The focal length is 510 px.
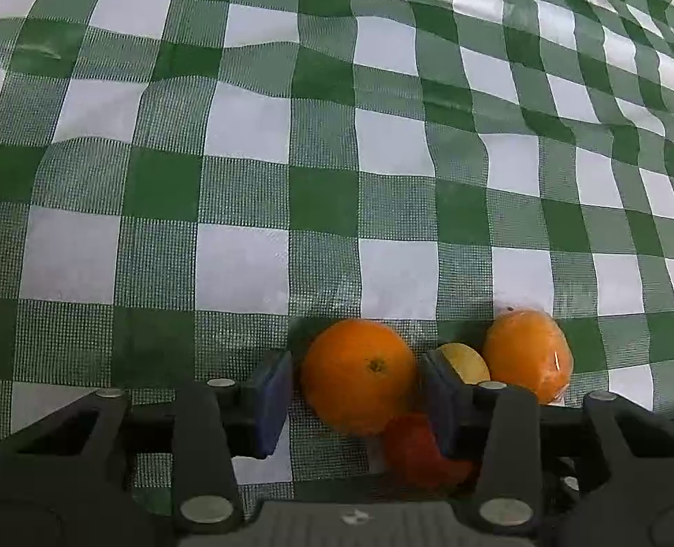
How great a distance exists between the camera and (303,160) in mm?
196

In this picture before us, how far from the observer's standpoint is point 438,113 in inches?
8.84

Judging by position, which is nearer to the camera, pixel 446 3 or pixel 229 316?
pixel 229 316

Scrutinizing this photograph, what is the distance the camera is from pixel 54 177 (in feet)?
0.52

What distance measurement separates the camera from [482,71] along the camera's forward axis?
0.25 meters

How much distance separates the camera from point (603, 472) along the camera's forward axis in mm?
68

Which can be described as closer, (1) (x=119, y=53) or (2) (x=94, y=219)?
(2) (x=94, y=219)

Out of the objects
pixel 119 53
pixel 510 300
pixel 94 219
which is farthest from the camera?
pixel 510 300

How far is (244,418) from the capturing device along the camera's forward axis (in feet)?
0.33

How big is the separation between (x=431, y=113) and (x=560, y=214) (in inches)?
3.16

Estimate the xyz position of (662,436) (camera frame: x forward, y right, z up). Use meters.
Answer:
(0.073, 0.057, -0.030)

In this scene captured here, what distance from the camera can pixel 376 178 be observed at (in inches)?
8.00

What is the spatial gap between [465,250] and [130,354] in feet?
0.45

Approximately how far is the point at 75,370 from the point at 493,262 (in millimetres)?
168

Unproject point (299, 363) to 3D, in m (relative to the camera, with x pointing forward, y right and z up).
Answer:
(0.173, -0.013, -0.031)

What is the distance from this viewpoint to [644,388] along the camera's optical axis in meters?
0.22

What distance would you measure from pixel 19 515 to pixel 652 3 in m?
0.51

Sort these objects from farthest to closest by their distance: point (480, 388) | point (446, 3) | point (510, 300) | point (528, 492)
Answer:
point (446, 3)
point (510, 300)
point (480, 388)
point (528, 492)

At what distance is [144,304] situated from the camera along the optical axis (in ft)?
0.52

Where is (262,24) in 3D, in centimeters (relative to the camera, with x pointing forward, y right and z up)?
(21.1, -3.5, 11.3)

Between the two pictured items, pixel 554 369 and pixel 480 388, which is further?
pixel 554 369

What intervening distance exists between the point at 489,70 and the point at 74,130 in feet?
0.67

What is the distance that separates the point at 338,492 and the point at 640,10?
431 mm
